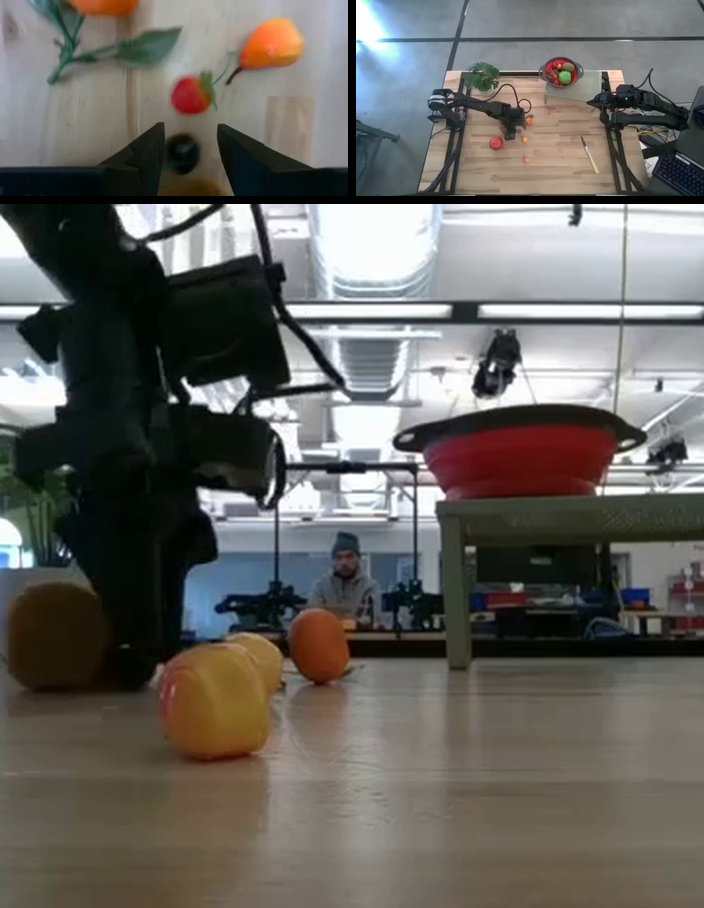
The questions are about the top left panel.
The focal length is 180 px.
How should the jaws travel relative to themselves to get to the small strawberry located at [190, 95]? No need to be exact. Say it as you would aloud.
Left by zero centimetres / up by two centimetres / forward by two centimetres.
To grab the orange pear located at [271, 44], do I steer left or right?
Right.
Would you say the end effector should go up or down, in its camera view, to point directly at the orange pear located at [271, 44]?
Up.
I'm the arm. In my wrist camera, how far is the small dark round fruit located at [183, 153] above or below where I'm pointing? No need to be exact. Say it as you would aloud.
Down by two centimetres.
